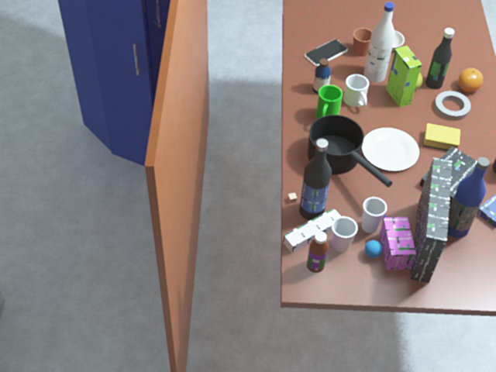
### Let me know the depth of the box seen at <432, 220>.
Options: 108 cm | 195 cm
195 cm

### Is the spot at pixel <108, 95> in front of the cup seen at <373, 214>, as seen from the camera?
Options: Yes | No
No

### Which is nearer to the camera, would you say: the spot at pixel <147, 356> or the ball seen at <373, 249>?
Options: the ball seen at <373, 249> | the spot at pixel <147, 356>
the ball seen at <373, 249>

### Straight-line distance, the cup seen at <373, 214> to the spot at pixel <108, 95>?
Options: 47 cm | 247 cm | 142 cm | 81 cm
142 cm

